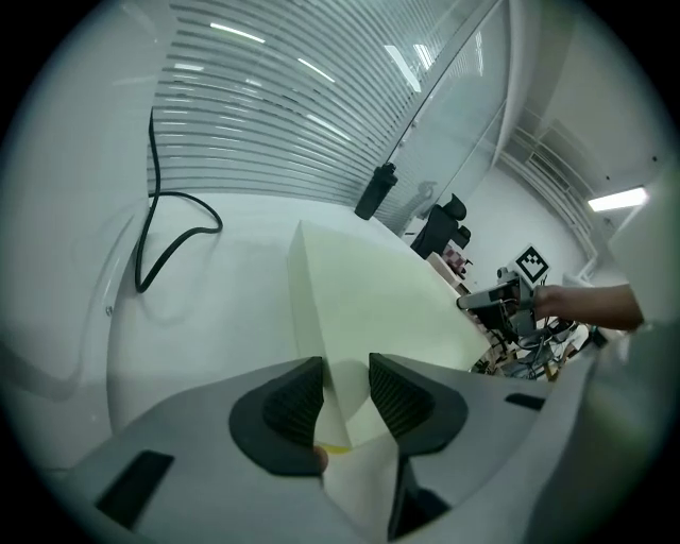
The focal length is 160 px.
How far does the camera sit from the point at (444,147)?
721 mm
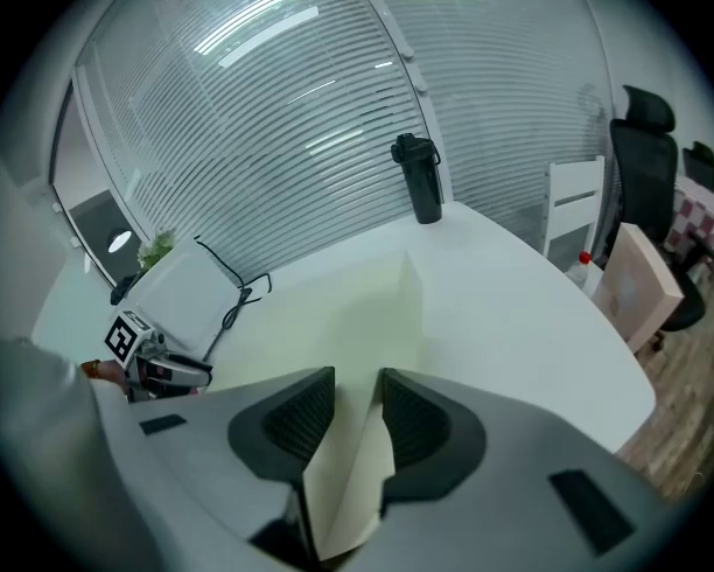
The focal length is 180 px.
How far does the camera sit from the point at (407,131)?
359 mm
